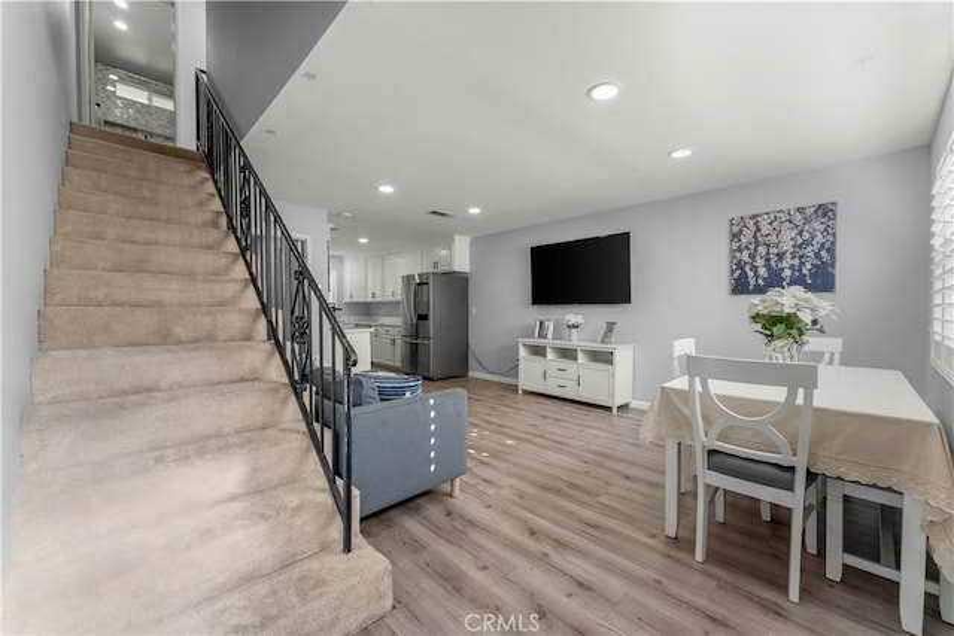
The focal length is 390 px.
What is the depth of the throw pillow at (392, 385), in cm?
234.4
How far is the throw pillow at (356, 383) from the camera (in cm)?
215.2
